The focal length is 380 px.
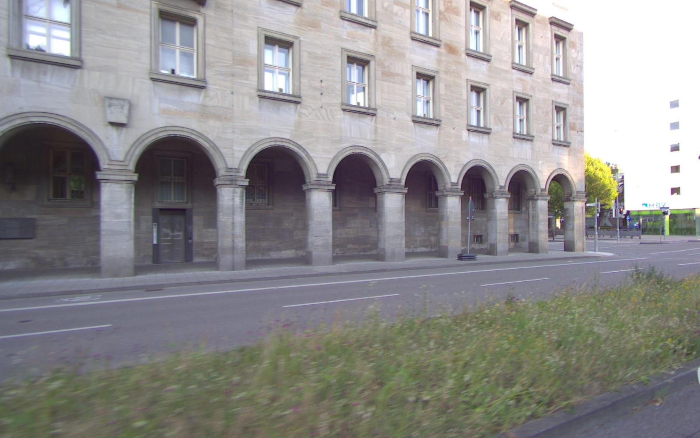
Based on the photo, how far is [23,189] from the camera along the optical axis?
45.3 feet

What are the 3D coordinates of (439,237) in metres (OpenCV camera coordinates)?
(4.64, 0.94, 19.41)

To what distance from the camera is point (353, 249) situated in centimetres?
2037

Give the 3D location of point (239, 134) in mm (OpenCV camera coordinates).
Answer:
(-4149, -3039, 14100)

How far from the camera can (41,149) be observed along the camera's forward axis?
1403cm

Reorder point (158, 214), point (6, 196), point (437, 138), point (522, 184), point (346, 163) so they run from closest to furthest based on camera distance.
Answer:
point (6, 196), point (158, 214), point (437, 138), point (346, 163), point (522, 184)

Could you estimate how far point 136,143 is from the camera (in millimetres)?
12481

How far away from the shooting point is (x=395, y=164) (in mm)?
17588

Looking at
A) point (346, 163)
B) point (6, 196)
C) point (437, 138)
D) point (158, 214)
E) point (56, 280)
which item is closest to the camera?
point (56, 280)

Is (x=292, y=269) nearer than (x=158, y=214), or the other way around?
(x=292, y=269)

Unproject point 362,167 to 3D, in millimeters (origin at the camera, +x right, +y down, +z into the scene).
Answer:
(701, -2738, 20731)

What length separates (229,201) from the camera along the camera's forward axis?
14.0 m

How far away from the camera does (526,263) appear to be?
15908 millimetres

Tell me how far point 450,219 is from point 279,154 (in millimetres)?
9146

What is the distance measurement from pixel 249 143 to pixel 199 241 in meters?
5.22

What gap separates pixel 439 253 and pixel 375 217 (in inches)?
162

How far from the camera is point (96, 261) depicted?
48.6 feet

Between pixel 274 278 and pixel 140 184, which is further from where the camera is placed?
pixel 140 184

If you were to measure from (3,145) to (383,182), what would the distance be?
1444cm

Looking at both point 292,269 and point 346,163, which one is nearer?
point 292,269

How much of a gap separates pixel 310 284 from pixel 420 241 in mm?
13041

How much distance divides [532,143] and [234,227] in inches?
708

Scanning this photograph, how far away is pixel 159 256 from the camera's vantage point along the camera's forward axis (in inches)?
648
